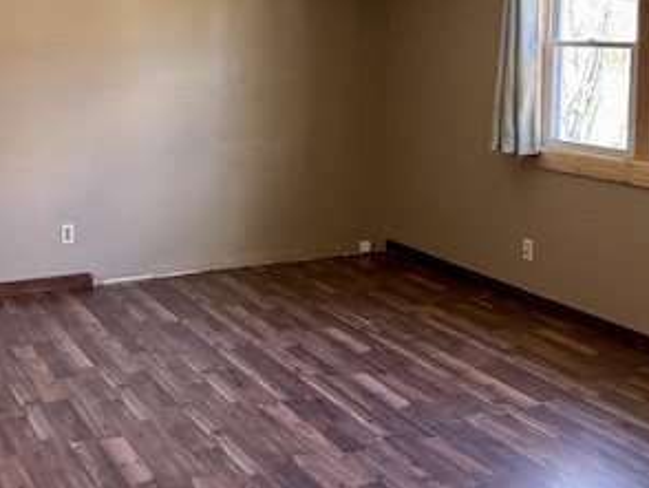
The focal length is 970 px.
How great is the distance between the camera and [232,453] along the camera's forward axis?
3.54 metres

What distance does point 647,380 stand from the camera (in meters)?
4.28

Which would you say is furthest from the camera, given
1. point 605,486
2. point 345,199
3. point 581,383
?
point 345,199

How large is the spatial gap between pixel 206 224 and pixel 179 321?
109cm

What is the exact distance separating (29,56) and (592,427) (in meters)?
3.54

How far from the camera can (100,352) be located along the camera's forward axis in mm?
4601

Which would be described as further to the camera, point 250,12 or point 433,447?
point 250,12

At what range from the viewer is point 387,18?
6327 millimetres

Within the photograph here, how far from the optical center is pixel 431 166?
6.08 metres

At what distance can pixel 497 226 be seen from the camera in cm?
557

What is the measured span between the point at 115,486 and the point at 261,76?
3.33 m

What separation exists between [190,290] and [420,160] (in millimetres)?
1677

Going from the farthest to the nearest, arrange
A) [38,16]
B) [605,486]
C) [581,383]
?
[38,16], [581,383], [605,486]

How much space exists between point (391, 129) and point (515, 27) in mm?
1627

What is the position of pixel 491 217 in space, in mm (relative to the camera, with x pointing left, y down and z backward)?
(-960, -159, -5616)

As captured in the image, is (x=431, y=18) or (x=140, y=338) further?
(x=431, y=18)

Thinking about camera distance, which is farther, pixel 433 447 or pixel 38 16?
pixel 38 16

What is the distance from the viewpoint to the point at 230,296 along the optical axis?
219 inches

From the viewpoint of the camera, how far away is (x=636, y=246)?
466 cm

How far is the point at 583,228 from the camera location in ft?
16.3

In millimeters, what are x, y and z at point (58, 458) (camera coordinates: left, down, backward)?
(932, 742, -3496)

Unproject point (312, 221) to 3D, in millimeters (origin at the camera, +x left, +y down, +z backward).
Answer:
(80, -152, -6401)

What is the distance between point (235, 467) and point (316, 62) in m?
3.38
